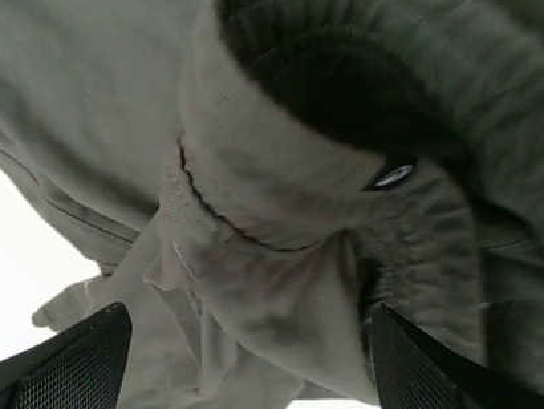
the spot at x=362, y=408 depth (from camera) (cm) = 29.8
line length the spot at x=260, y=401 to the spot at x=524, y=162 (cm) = 19.1
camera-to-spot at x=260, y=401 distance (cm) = 27.6
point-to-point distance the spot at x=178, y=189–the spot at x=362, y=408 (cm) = 19.8
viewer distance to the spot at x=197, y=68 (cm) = 14.4
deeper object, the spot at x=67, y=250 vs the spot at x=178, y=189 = spot at x=67, y=250
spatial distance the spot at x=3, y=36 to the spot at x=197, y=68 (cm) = 14.9
